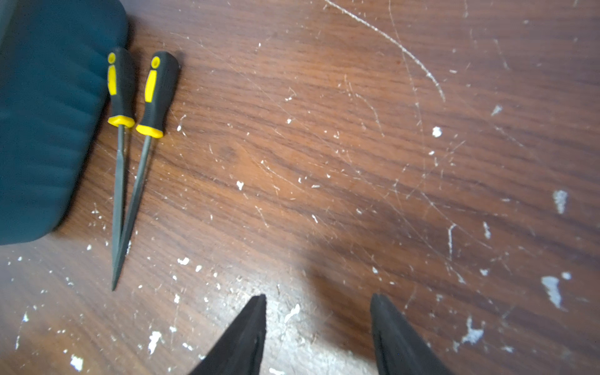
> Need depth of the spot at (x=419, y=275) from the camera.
about 11 centimetres
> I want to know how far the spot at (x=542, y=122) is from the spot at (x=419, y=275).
about 9 centimetres
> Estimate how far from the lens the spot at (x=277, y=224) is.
about 14 centimetres
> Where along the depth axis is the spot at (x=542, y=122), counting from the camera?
about 10 centimetres
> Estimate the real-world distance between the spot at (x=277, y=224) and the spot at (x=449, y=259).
about 10 centimetres
